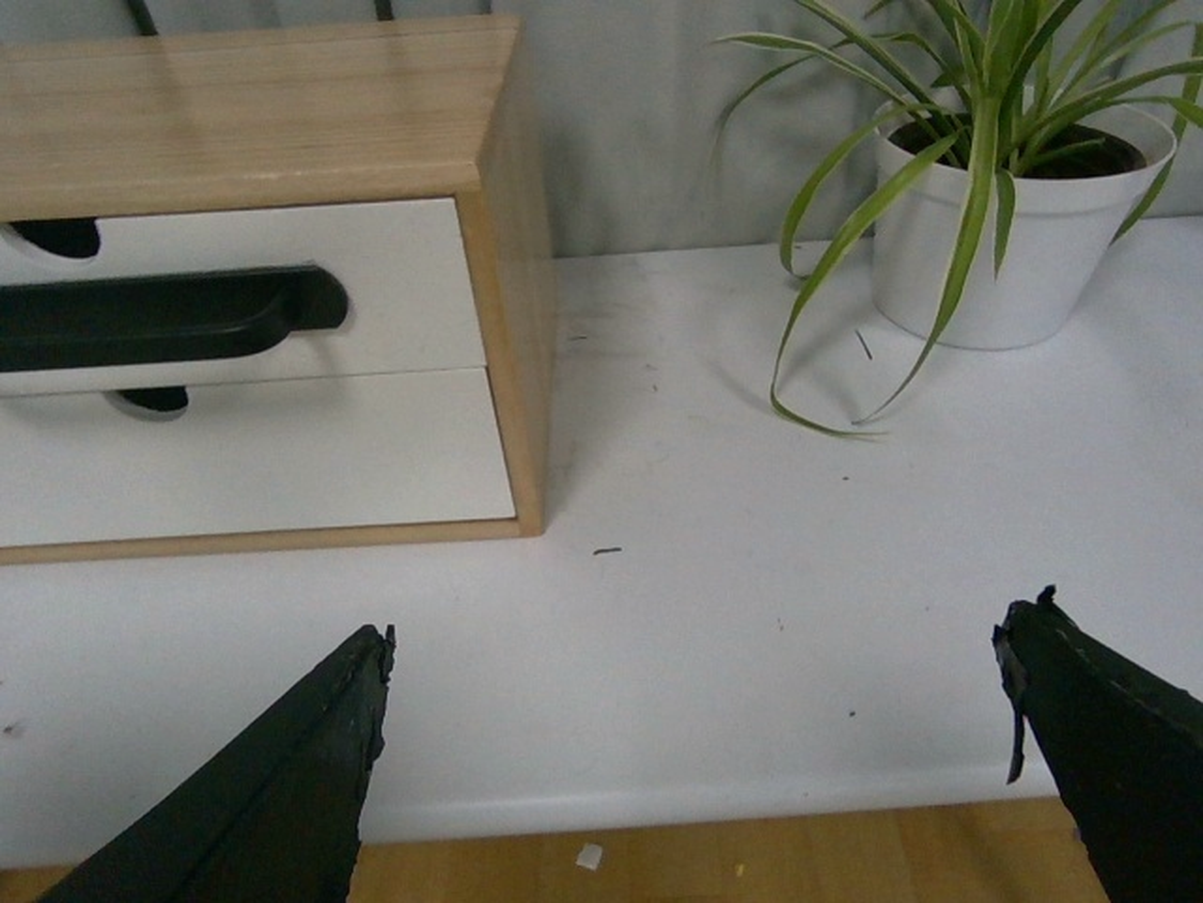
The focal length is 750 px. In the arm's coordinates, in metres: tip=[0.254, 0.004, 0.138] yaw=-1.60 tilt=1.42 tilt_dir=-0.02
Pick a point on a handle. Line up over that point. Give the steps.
Handle: at (194, 315)
Where the gripper would land: below the image
Gap right in the image: about -0.175 m
Gap up in the image: about 0.201 m
Image right, in the arm's axes = (cos(yaw), sin(yaw)) = (cos(-1.60), sin(-1.60)) = (-0.029, -1.000)
Image up, in the arm's axes = (-sin(yaw), cos(yaw)) = (1.000, -0.029)
Move = gap right * image right + gap up * image up = -0.175 * (-0.029, -1.000) + 0.201 * (1.000, -0.029) = (0.206, 0.169) m
Target = tip + move = (0.254, 0.004) + (0.206, 0.169) = (0.460, 0.173) m
Distance to move = sqrt(0.206^2 + 0.169^2) = 0.266 m
Lined up before moving (within 0.02 m)? 0.266 >= 0.02, so no
